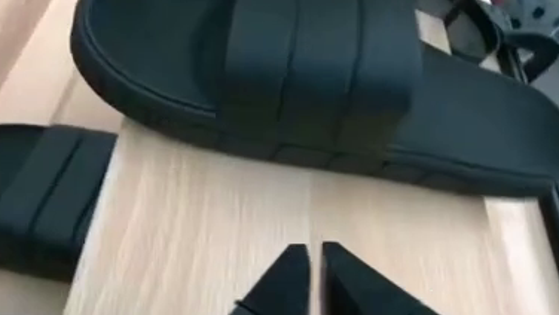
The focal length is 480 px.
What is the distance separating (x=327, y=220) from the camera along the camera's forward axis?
0.216 m

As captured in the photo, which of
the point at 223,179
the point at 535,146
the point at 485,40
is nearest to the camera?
the point at 223,179

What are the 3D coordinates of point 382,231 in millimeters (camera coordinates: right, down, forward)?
(48, 35, 225)

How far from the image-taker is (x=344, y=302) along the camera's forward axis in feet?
0.261

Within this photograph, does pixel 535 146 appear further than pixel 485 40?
No

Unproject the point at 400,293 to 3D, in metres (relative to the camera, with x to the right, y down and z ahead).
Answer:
(0.020, 0.022, 0.077)

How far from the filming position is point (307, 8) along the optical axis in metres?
0.192

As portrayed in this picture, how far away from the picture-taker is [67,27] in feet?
1.344

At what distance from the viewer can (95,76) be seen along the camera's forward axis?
186 millimetres

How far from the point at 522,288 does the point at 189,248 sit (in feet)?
1.243

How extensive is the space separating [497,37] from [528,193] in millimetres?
308

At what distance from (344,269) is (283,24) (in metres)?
0.123

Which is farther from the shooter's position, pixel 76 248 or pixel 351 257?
pixel 76 248

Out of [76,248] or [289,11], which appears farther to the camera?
[76,248]

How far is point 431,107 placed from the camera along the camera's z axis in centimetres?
23.8

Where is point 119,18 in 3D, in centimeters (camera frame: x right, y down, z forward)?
(-6.6, -5.7, 19.8)

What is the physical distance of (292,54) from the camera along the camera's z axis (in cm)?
18.2

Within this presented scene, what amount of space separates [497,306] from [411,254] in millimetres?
51

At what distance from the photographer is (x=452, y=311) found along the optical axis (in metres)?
0.217

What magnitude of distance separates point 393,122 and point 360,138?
0.015 metres

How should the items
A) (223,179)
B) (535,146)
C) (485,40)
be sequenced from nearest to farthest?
(223,179) → (535,146) → (485,40)

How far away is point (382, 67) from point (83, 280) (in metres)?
0.134

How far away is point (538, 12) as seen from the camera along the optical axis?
278.1cm
